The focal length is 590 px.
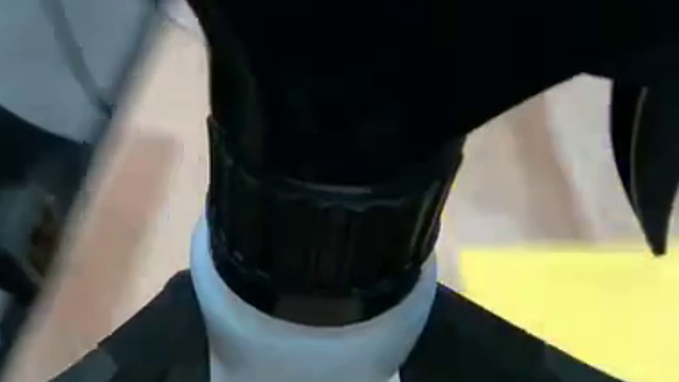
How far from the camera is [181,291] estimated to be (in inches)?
3.47

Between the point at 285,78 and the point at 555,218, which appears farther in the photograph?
the point at 555,218

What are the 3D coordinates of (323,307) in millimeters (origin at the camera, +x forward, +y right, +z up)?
(79, -2, -16)

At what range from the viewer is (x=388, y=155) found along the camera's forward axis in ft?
0.22

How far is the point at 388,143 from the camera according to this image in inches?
2.59

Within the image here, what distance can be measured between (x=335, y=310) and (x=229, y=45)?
0.126 ft

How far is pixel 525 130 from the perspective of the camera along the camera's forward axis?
45.6cm

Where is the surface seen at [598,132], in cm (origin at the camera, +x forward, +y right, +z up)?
(45.8, 18.6, 4.2)

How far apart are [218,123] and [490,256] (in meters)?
0.32

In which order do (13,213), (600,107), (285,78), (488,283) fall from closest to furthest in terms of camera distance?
(285,78)
(13,213)
(488,283)
(600,107)

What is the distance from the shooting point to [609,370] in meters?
0.32

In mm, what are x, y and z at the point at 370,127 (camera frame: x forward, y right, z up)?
(65, 3, 7)

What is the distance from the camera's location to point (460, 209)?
396 mm

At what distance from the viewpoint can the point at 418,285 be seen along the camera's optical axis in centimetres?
8.7

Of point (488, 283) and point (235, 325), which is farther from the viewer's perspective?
point (488, 283)

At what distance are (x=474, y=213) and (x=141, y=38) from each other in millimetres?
333

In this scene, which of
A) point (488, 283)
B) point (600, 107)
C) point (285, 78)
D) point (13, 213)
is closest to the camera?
point (285, 78)

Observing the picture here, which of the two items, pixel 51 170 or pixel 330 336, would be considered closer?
pixel 330 336

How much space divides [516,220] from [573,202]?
0.144 feet

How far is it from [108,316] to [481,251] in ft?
0.74

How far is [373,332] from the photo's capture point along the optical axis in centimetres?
8.4

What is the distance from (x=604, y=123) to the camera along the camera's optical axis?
1.525ft
